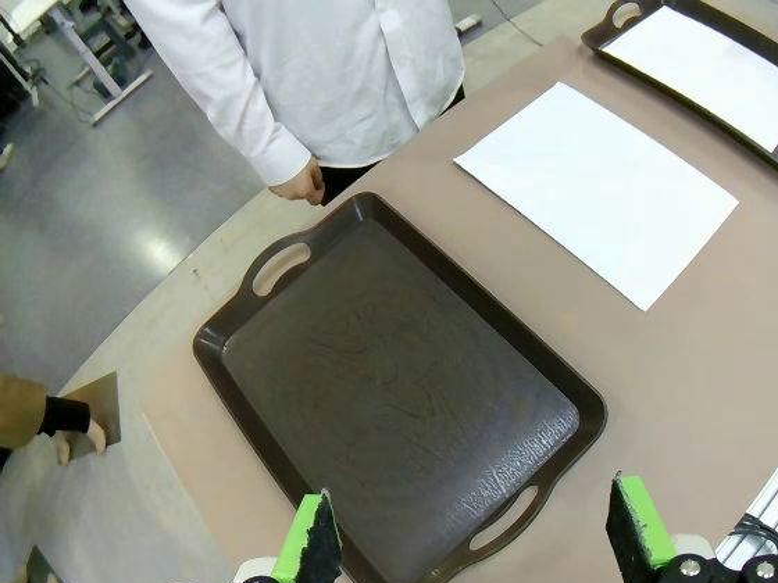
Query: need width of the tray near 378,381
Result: 29.1 cm.
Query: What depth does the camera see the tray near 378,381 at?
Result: 52.1 cm.
